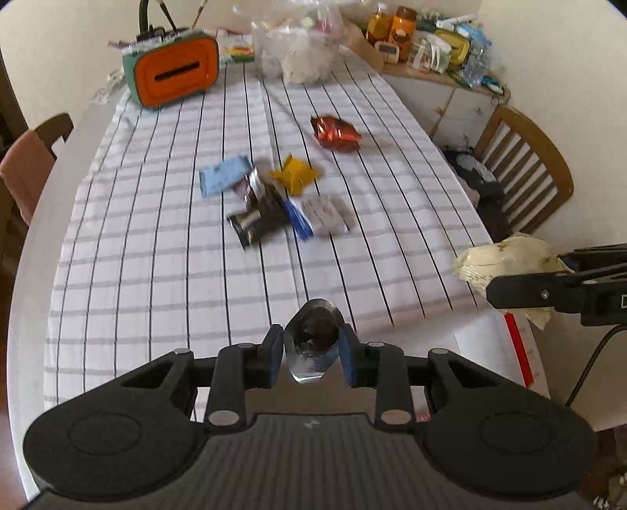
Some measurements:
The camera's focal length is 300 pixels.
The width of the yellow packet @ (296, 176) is 5.1 cm.
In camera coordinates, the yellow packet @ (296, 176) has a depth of 41.3 cm.
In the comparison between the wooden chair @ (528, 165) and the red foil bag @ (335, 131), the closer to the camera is the red foil bag.
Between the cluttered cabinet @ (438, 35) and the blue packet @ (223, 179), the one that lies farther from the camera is the cluttered cabinet.
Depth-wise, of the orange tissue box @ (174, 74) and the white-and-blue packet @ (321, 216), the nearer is the white-and-blue packet.
